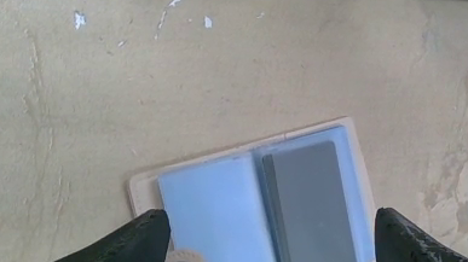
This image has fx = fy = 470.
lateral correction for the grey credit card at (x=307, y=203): Right
